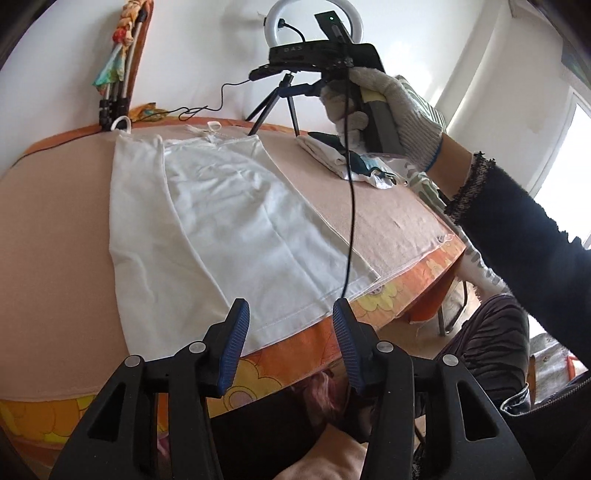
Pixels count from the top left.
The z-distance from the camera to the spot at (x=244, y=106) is 57.9 centimetres.
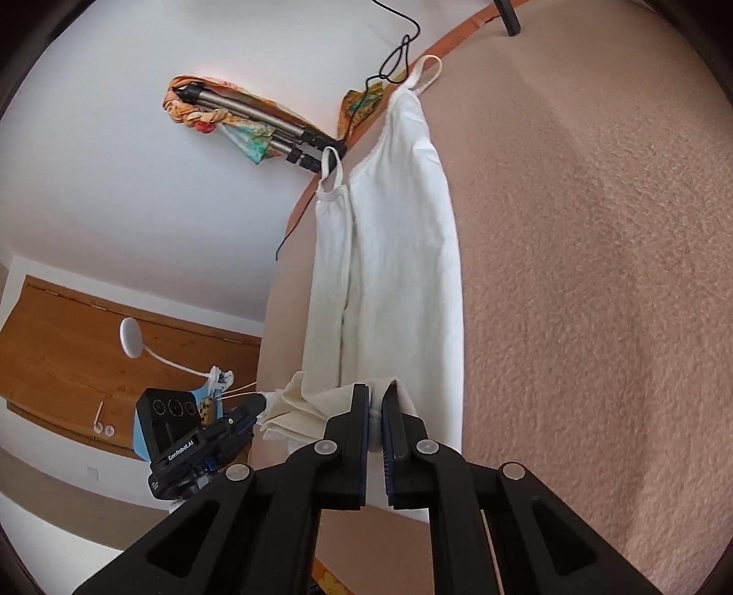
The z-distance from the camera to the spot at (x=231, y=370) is 149.1 centimetres.
